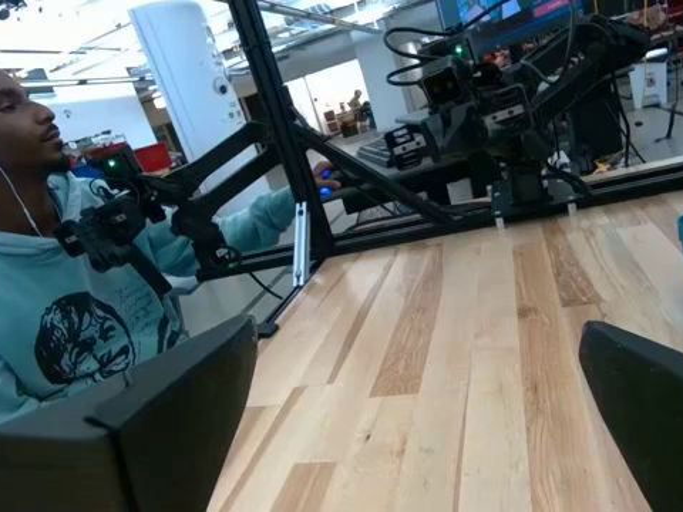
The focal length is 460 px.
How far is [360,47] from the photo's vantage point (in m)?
4.057

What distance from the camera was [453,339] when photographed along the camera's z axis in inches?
18.07

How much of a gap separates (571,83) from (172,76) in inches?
114.47

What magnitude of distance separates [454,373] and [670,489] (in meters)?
0.340

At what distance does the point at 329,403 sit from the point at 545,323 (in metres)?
0.219

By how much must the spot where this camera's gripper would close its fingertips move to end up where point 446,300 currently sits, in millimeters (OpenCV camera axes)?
(105, 34, 431)

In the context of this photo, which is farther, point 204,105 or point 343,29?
point 343,29

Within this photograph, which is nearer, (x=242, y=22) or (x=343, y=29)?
(x=242, y=22)

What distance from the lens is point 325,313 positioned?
0.615 m

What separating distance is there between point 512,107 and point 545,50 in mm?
196

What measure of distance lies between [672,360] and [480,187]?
1.006 meters

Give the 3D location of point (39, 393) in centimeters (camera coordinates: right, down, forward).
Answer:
(-41.6, 19.0, 66.7)

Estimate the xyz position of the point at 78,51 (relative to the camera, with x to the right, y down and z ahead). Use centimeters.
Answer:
(-219.9, -171.7, 405.8)

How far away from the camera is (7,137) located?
2.204ft

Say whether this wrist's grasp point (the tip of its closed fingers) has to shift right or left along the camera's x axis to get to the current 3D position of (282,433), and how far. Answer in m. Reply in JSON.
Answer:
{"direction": "left", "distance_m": 0.070}

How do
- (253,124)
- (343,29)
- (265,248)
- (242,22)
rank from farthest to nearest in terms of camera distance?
(343,29) > (265,248) > (253,124) > (242,22)

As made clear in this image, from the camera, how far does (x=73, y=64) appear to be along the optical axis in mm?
4088

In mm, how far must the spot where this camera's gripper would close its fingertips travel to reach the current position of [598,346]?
39

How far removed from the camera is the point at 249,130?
2.586ft

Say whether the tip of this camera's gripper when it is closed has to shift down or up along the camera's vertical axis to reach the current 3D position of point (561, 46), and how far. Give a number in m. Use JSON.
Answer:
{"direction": "up", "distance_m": 0.332}

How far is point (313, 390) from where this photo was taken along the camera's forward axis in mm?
454

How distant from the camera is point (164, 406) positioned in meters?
0.072

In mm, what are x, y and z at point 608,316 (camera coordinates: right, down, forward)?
(248, 56, 411)

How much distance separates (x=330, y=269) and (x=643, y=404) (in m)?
0.687

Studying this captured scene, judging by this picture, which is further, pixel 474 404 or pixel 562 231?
pixel 562 231

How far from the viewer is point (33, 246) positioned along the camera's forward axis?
0.671 metres

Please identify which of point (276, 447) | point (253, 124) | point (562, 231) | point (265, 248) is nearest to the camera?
point (276, 447)
